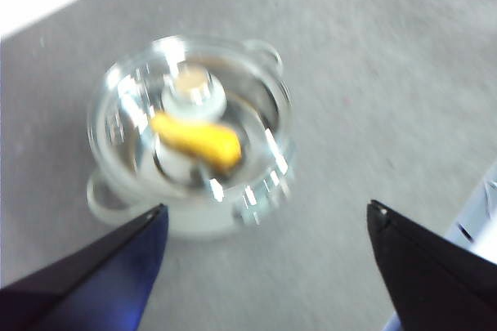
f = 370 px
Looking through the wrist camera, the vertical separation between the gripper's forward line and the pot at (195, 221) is 17.0 centimetres down.
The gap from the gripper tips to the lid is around 37.5 centimetres.
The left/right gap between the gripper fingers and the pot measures 8.4 centimetres to the left.
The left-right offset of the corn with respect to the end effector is 8.8 centimetres to the left.
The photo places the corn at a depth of 48.8 centimetres.
